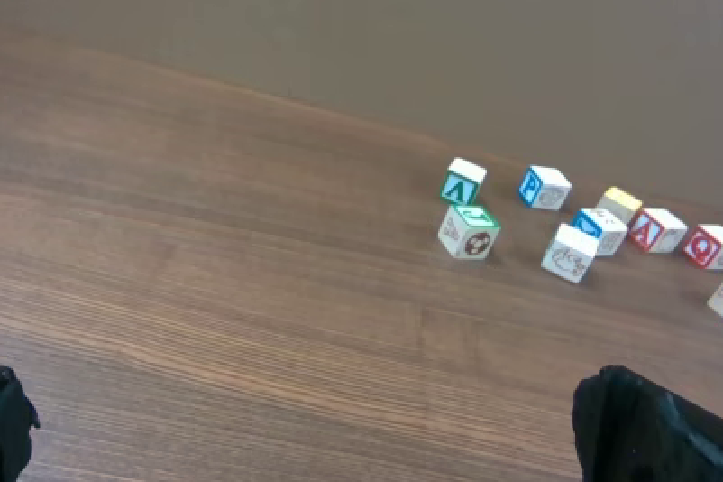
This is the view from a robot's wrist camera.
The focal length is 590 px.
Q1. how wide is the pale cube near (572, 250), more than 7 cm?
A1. No.

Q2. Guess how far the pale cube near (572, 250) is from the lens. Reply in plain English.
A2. In camera coordinates, the pale cube near (572, 250) has a depth of 0.438 m.

